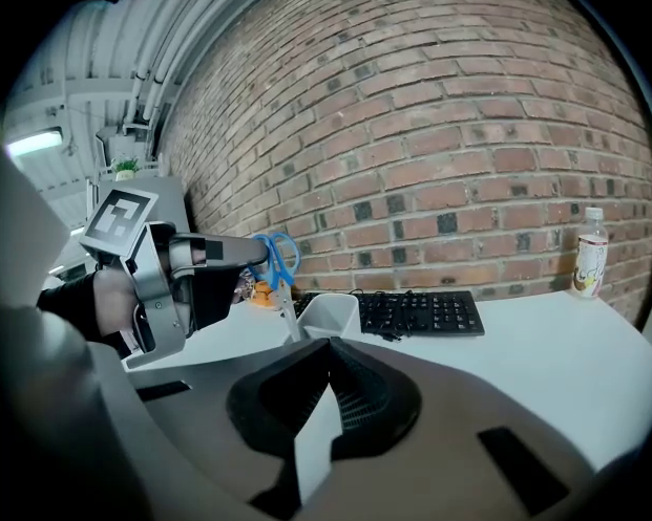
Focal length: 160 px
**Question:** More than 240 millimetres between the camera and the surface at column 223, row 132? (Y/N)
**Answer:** Y.

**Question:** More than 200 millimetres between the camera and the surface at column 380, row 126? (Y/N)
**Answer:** Y.

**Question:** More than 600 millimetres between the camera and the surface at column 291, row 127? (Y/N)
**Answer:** N.

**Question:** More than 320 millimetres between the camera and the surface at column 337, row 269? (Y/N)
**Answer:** Y.

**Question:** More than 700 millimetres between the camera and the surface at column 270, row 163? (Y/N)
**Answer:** N.

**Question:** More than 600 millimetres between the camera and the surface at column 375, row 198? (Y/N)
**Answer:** N.

